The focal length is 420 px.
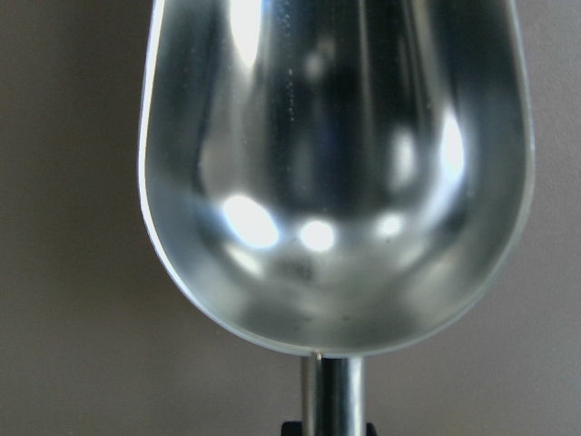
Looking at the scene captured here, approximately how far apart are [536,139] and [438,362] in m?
0.10

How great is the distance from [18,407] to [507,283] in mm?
213

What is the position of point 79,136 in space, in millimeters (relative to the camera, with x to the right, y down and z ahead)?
(-73, -28, 145)

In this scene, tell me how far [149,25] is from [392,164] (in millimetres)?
90

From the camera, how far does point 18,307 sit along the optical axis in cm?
16.5

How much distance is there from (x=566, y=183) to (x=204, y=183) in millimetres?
135

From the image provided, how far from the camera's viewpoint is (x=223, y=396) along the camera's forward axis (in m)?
0.18

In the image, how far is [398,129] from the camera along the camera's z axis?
0.436 ft

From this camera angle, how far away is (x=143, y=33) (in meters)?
0.14

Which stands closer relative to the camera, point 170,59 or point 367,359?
point 170,59

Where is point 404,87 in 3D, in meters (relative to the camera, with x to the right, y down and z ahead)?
(0.036, -0.041, 0.132)

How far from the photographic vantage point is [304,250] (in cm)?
12.8

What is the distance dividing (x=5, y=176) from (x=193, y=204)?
0.248ft

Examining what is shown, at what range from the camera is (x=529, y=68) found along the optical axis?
14.5 centimetres

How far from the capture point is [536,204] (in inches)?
6.37

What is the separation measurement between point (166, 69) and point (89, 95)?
0.121 feet

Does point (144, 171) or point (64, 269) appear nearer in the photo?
point (144, 171)

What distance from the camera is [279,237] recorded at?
0.13 meters

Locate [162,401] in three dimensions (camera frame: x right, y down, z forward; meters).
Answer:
(-0.056, 0.080, 0.182)

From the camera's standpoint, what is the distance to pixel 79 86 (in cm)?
14.0

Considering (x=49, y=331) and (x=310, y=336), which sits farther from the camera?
(x=49, y=331)
